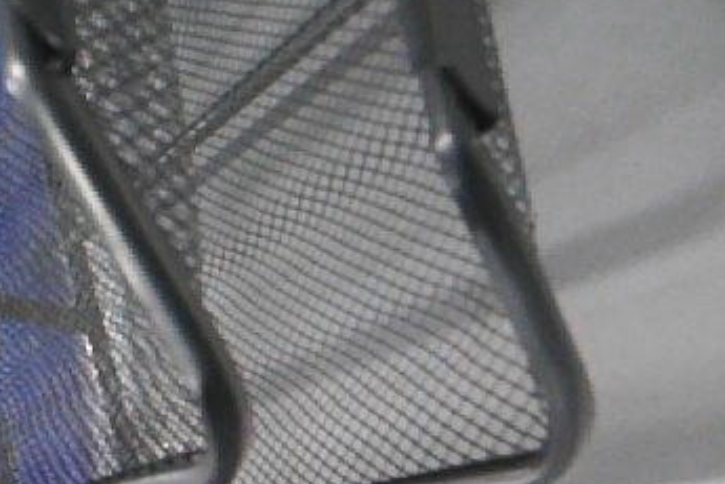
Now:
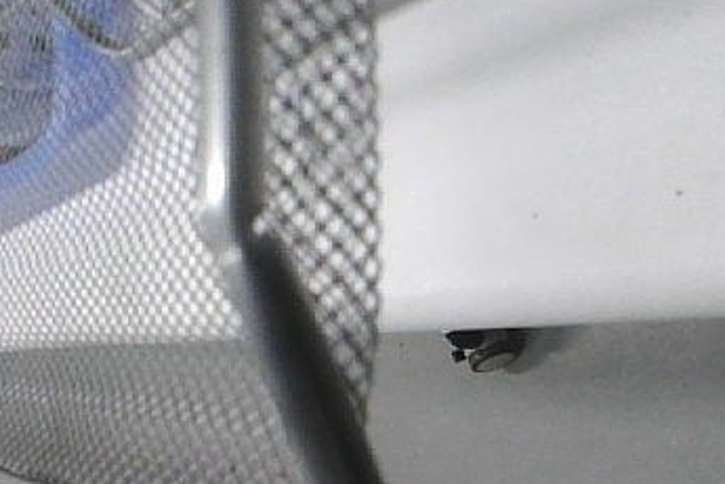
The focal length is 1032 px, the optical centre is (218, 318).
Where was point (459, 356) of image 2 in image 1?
out of view
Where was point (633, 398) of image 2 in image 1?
out of view
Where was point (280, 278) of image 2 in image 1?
moved
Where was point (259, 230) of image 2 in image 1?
moved
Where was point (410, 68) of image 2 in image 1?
out of view
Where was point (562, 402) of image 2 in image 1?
out of view
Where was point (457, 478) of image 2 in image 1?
out of view
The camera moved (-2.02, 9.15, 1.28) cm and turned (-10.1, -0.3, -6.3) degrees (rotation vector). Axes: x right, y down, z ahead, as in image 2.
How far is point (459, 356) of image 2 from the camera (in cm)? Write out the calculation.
In image 1: out of view, so can't triangulate
Depth by eye ≈ 134.8 cm
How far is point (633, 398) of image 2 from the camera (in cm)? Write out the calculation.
In image 1: out of view, so can't triangulate
Depth by eye ≈ 114.2 cm
